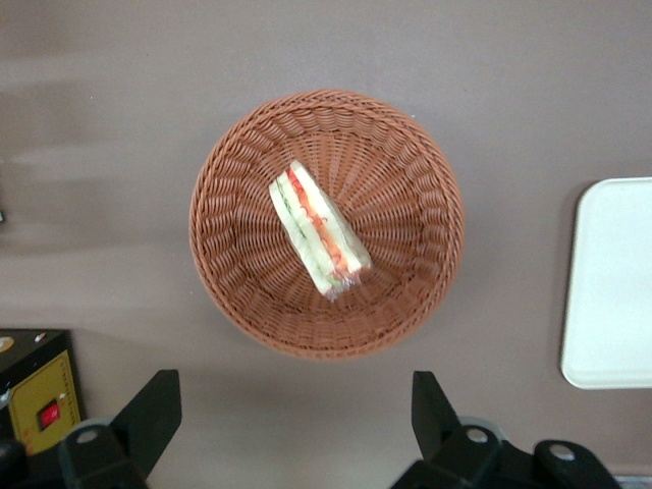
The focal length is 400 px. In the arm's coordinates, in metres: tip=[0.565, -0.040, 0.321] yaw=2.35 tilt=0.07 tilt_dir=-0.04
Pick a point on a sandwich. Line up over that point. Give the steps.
Sandwich: at (318, 232)
Going straight down, the gripper lands at: (325, 259)
Error right in the image ≈ -0.008 m
Error up in the image ≈ 0.022 m
Image right, in the arm's axes = (cos(yaw), sin(yaw)) = (cos(2.35), sin(2.35)) = (-0.703, 0.711)
Image up, in the arm's axes = (-sin(yaw), cos(yaw)) = (-0.711, -0.703)
Move = error right × image right + error up × image up = -0.008 × (-0.703, 0.711) + 0.022 × (-0.711, -0.703) = (-0.010, -0.021) m
Goal = tip + move = (0.565, -0.040) + (-0.010, -0.021) = (0.555, -0.061) m
Length of the move = √((-0.010)² + (-0.021)²) = 0.023 m
Lined up to begin with (within 0.02 m)? 0.023 ≥ 0.02, so no
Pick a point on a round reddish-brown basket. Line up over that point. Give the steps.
Round reddish-brown basket: at (408, 153)
Going straight down, the gripper lands at: (325, 259)
Error right in the image ≈ 0.084 m
Error up in the image ≈ 0.096 m
Image right, in the arm's axes = (cos(yaw), sin(yaw)) = (cos(2.35), sin(2.35)) = (-0.703, 0.711)
Image up, in the arm's axes = (-sin(yaw), cos(yaw)) = (-0.711, -0.703)
Move = error right × image right + error up × image up = 0.084 × (-0.703, 0.711) + 0.096 × (-0.711, -0.703) = (-0.127, -0.008) m
Goal = tip + move = (0.565, -0.040) + (-0.127, -0.008) = (0.438, -0.048) m
Length of the move = √((-0.127)² + (-0.008)²) = 0.127 m
Lined up to begin with (within 0.02 m)? 0.127 ≥ 0.02, so no
